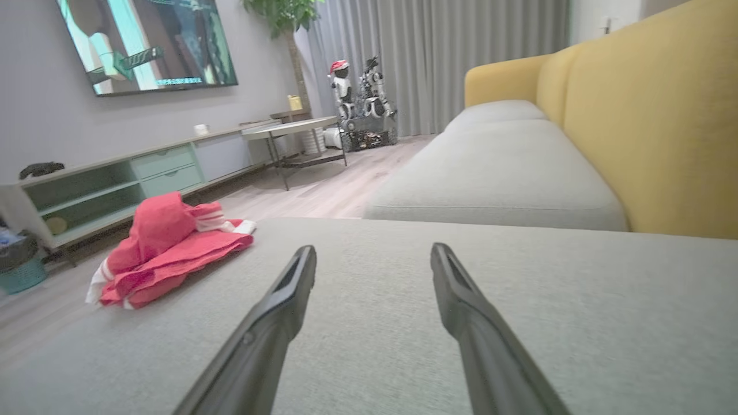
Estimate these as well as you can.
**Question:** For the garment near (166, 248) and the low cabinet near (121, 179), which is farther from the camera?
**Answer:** low cabinet

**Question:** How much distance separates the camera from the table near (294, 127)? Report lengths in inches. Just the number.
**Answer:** 81.4

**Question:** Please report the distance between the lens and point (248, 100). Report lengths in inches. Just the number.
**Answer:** 113.6

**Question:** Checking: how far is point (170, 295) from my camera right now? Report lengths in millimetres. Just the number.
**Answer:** 392

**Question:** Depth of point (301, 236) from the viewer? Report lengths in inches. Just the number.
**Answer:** 19.7

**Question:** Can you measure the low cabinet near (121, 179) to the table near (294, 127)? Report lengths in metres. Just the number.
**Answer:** 1.193

